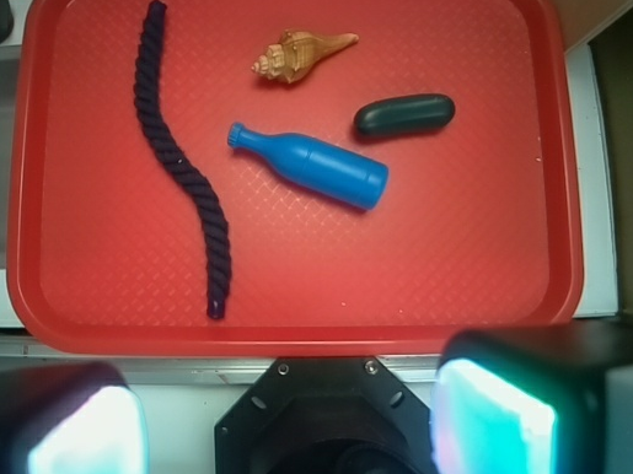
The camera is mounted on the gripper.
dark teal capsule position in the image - (404, 116)
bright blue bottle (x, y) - (312, 167)
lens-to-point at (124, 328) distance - 27.3 cm.
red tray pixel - (546, 253)
